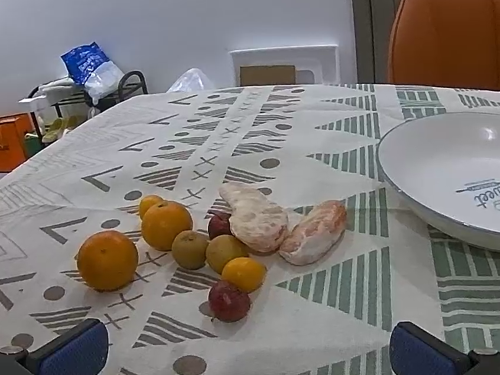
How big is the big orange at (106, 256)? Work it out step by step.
Actual size ~ 4.1 cm
Endpoints: (106, 230), (106, 290)
Size in pixels = 290 - 230 = 60 px
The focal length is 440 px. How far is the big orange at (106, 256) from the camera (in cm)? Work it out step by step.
Depth = focal length * actual size / size in pixels = 440 * 4.1 / 60 = 30.1 cm
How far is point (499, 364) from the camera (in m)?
0.08
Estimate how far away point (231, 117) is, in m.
0.55
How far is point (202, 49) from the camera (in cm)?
185.8
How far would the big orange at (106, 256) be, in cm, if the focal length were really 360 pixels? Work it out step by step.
Depth = focal length * actual size / size in pixels = 360 * 4.1 / 60 = 24.6 cm
